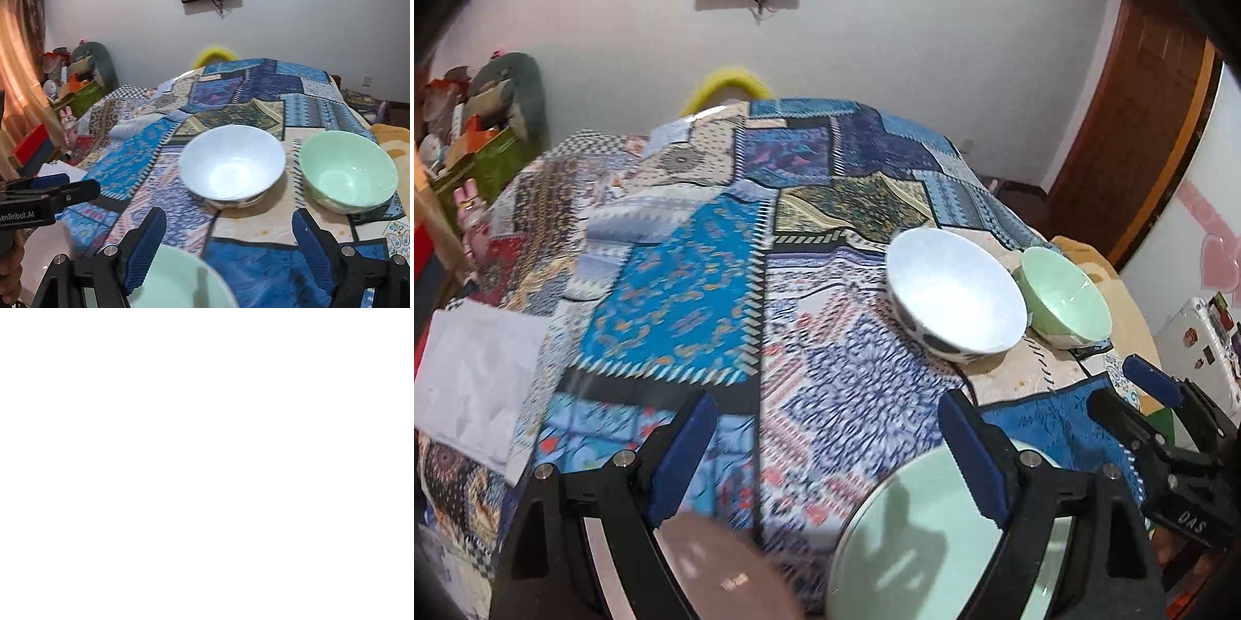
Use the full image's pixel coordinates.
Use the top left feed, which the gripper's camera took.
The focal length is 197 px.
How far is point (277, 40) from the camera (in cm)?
119.4
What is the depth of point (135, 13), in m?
1.067
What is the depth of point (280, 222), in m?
0.216
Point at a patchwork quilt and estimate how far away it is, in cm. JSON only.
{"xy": [259, 94], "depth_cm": 51.0}
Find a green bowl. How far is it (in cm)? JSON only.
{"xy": [348, 168], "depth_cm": 25.6}
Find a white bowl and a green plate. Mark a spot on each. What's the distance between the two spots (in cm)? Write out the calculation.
White bowl: at (232, 166), depth ≈ 30.6 cm
Green plate: at (182, 300), depth ≈ 15.2 cm
Difference in the image plane ≈ 13.5 cm
Depth difference = 30.6 − 15.2 = 15.4 cm
Straight-line distance = √(difference in the image plane² + depth difference²) = √(13.5² + 15.4²) = 20.5 cm
